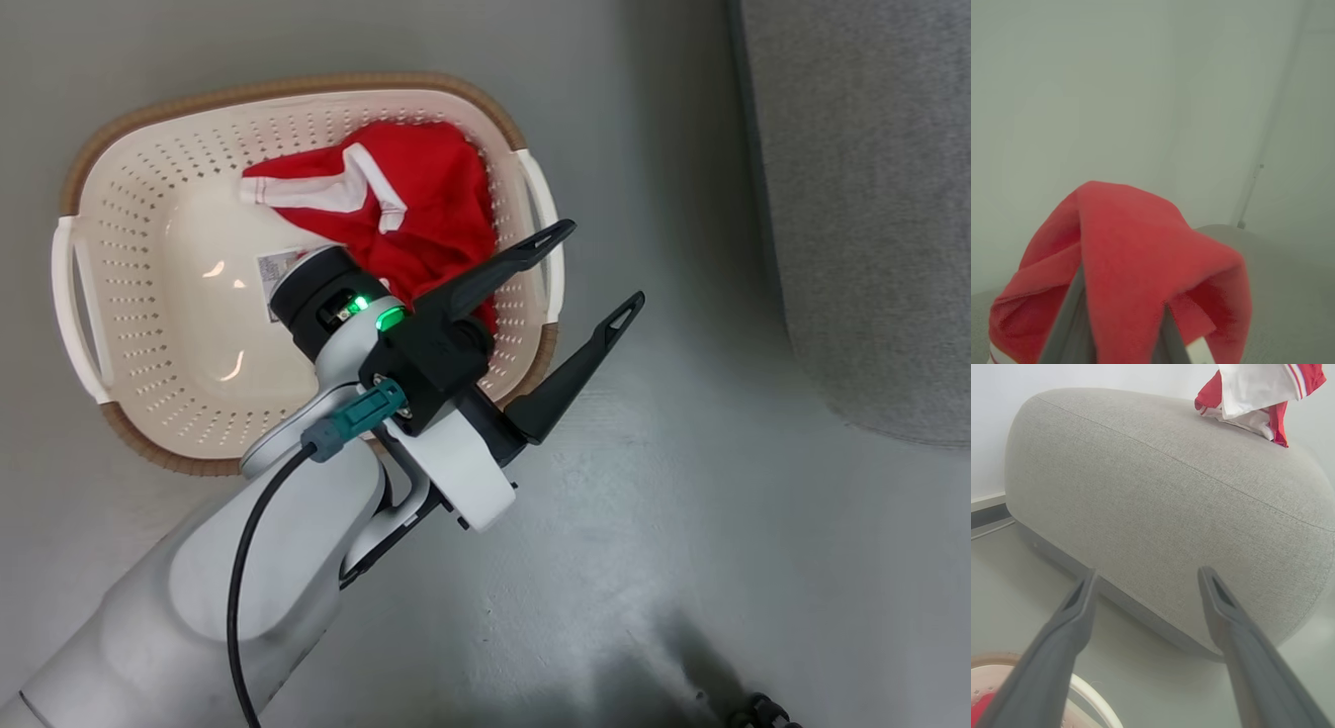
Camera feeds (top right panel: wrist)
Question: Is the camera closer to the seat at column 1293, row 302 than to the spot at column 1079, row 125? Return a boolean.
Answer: true

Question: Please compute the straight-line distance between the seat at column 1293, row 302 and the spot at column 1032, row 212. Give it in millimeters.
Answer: 520 mm

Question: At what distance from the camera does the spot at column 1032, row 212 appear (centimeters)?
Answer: 52.3 cm

